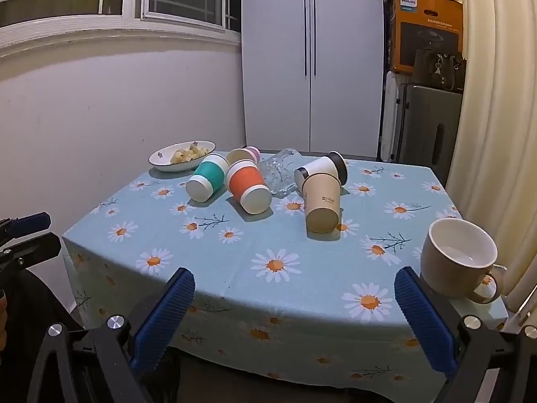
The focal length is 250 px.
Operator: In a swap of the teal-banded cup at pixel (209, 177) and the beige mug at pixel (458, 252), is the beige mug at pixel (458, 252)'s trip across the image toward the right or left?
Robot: left
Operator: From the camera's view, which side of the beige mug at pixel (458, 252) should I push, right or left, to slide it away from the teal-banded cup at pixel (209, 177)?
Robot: left
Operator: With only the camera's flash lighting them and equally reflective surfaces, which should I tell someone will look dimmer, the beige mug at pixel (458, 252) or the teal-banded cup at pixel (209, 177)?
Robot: the teal-banded cup
